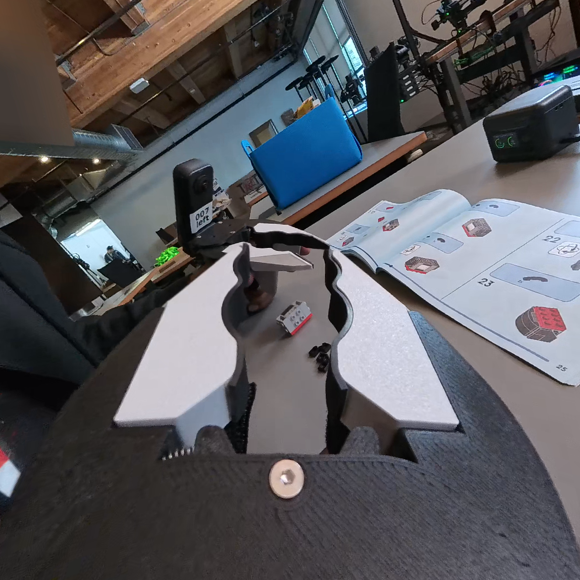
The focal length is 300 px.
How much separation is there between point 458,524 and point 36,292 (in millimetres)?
356

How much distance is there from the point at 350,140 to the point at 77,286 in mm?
2031

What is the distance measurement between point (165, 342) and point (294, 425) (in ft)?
0.53

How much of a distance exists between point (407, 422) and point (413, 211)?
31.6 centimetres

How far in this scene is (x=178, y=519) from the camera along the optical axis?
0.05 metres

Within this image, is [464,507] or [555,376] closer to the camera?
[464,507]

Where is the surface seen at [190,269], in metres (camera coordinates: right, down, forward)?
(-1.071, -0.225, 3.179)

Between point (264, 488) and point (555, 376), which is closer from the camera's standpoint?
point (264, 488)

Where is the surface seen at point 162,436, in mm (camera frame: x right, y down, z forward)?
(-26, 29, 62)

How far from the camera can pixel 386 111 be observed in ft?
4.30

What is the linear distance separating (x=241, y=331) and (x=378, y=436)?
0.33m

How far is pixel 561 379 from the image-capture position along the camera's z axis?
14.7 cm

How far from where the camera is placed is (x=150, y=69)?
3856 mm

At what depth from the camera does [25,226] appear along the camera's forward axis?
76.12 inches

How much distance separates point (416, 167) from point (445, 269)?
38.6 cm

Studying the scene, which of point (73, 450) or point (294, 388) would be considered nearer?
point (73, 450)

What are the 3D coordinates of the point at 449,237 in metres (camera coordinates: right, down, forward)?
(0.146, -0.049, 0.272)

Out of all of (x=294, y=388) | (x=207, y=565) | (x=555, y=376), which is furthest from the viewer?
(x=294, y=388)

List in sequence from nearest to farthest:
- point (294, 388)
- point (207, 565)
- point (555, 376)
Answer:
point (207, 565) → point (555, 376) → point (294, 388)

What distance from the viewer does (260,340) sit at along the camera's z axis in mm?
343

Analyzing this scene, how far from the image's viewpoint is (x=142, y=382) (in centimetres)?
7.1

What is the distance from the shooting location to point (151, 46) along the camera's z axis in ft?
12.28

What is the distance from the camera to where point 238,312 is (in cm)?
11.0
